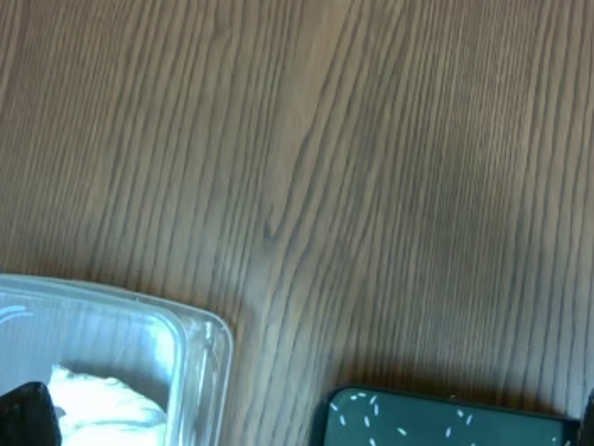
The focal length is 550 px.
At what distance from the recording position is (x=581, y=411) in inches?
13.61

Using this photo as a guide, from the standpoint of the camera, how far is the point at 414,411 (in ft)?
1.147

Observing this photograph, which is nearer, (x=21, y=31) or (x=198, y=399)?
(x=198, y=399)

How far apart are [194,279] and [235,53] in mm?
163

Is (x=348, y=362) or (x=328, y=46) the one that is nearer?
(x=348, y=362)

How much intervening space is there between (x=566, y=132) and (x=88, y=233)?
33.7 centimetres

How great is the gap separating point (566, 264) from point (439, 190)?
0.317ft

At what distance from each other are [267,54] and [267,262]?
0.486ft

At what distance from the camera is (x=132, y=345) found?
372 millimetres

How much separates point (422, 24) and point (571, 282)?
20.5 centimetres

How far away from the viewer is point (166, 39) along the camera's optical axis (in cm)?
39.8

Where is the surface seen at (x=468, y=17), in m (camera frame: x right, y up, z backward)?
(0.123, 0.147, -0.383)

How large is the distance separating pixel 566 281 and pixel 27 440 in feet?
1.141

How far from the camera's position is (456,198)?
0.369 m

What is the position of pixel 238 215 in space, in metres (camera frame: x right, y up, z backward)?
(-0.040, 0.005, -0.379)

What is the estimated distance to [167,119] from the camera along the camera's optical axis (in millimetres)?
391

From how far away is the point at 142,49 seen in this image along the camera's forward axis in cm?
39.9

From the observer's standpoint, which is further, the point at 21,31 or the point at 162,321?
the point at 21,31

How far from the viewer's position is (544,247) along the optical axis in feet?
1.181

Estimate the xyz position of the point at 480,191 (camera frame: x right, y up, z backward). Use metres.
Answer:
(0.125, 0.021, -0.368)

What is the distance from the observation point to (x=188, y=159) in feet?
1.266
